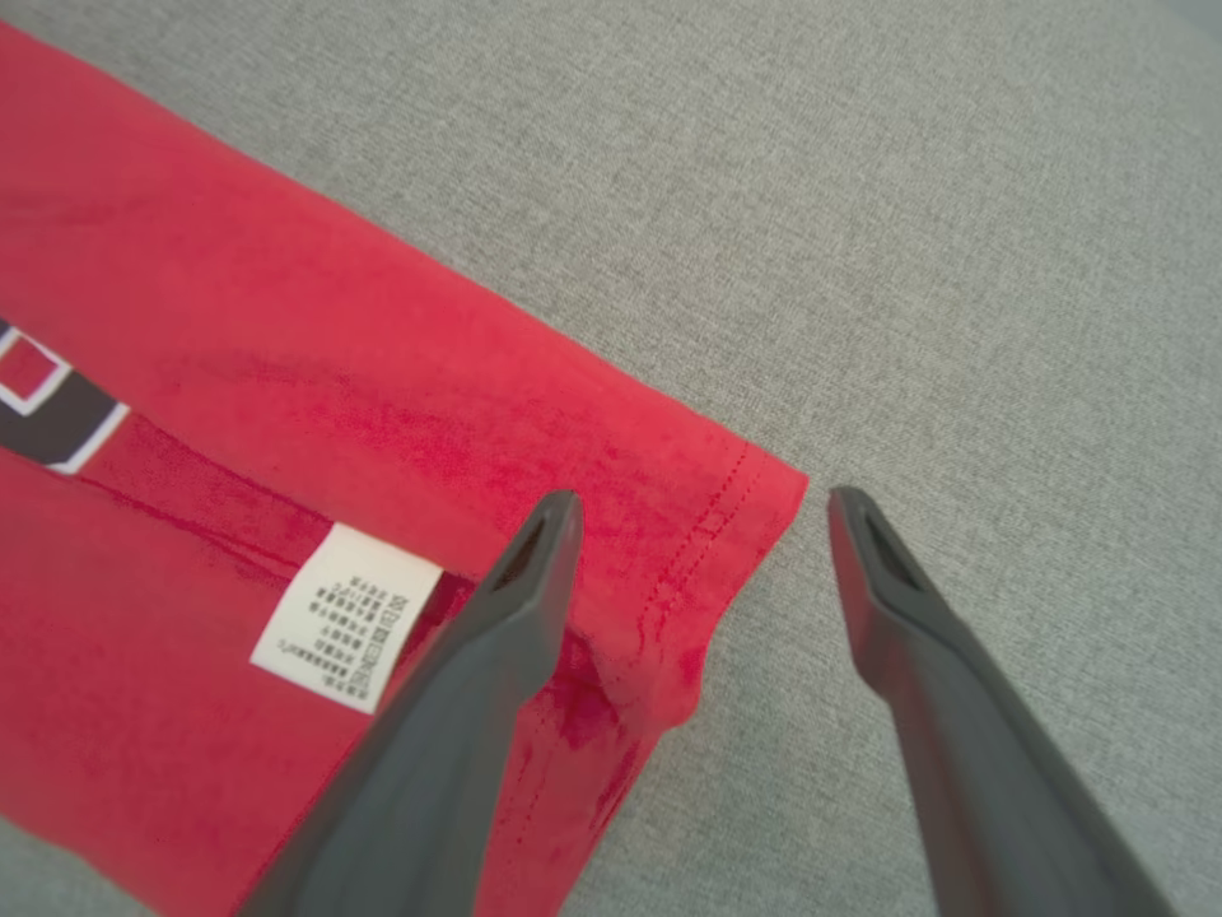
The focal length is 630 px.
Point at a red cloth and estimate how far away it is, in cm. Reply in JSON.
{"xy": [349, 392], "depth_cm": 13.2}
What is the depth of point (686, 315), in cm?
16.8
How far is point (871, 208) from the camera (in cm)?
18.8
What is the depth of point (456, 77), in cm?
17.1
